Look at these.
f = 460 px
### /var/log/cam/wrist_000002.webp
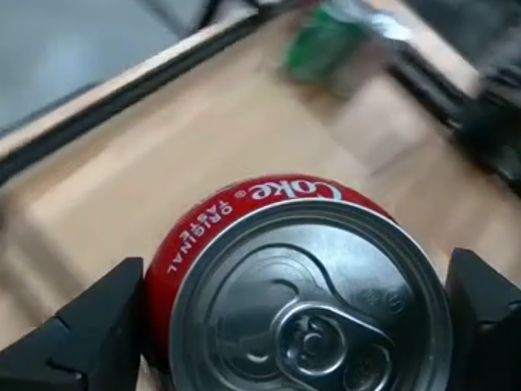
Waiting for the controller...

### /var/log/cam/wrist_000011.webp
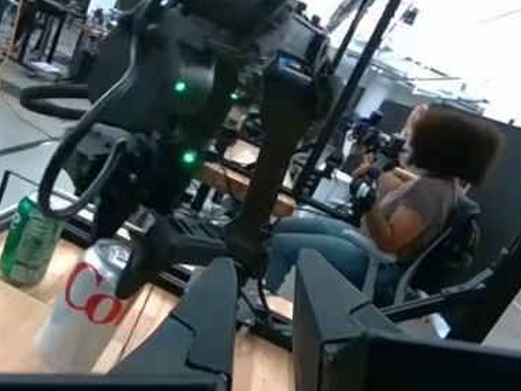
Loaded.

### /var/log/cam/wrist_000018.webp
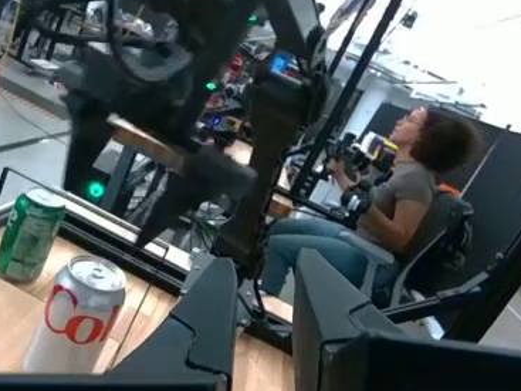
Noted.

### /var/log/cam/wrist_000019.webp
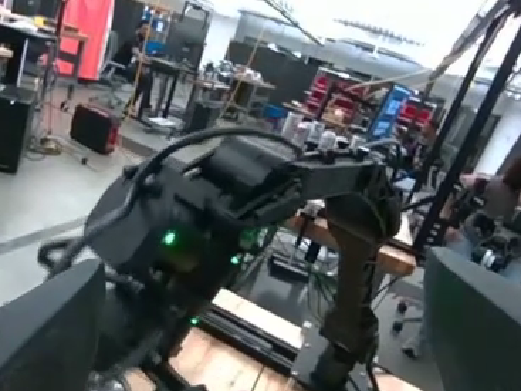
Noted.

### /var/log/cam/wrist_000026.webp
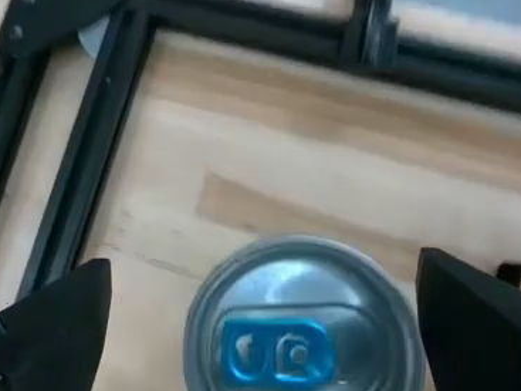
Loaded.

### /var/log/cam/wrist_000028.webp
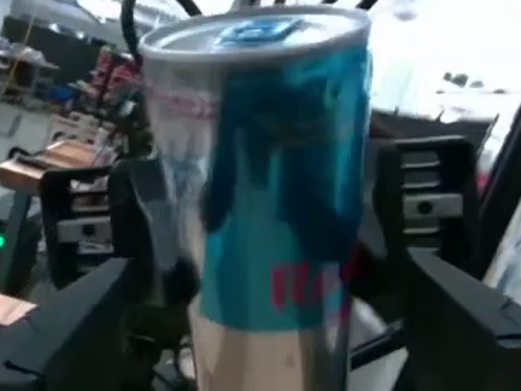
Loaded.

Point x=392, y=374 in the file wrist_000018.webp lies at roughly 0.047 metres from the camera.
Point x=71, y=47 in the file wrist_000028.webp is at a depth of 4.741 metres.
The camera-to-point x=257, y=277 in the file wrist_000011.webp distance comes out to 0.761 metres.
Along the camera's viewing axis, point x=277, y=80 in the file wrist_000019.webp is 5.306 metres out.
